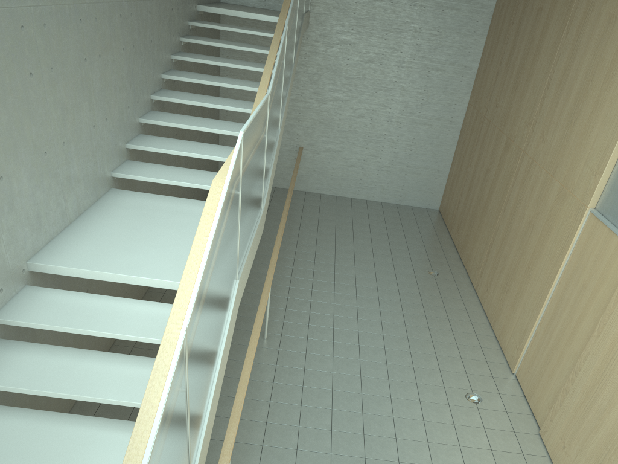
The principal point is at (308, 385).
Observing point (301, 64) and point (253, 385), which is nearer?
point (253, 385)

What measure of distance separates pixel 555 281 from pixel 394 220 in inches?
201

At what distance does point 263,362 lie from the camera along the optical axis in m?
5.83

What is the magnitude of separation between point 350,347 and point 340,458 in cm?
192

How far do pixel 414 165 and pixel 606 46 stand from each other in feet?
18.2

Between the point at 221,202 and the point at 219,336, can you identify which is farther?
the point at 219,336

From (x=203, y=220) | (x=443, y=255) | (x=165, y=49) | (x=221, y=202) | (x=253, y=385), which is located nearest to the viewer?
(x=221, y=202)

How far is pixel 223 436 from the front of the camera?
15.8 feet

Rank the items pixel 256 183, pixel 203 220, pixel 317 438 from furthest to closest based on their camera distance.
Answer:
pixel 317 438 → pixel 256 183 → pixel 203 220

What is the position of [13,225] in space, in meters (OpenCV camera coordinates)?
(-2.04, -1.10, 3.54)

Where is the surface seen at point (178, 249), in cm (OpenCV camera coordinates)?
(-107, -112, 424)

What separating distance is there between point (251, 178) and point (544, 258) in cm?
363

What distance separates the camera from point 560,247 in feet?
17.9

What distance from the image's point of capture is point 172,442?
2302mm

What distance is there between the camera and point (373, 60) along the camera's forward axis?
9334mm

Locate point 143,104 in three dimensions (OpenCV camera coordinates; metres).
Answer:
(-1.86, -3.16, 5.77)

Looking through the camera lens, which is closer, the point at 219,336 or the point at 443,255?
the point at 219,336

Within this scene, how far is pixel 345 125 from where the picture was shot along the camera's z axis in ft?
32.8

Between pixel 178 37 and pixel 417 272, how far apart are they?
15.4 feet

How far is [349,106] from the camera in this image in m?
9.79

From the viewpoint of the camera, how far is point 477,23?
893 cm

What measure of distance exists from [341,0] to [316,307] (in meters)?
5.87

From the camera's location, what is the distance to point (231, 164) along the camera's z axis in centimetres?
297
